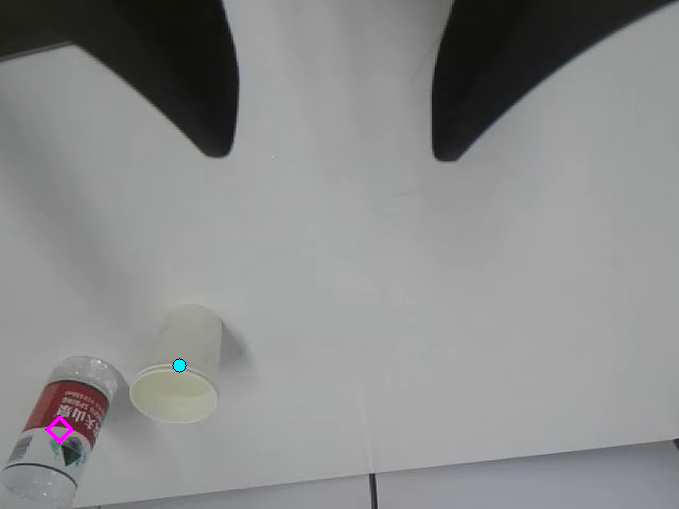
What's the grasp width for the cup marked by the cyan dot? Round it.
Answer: ~6 centimeters
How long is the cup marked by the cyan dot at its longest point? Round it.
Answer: ~10 centimeters
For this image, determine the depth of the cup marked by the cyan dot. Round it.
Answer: ~41 centimeters
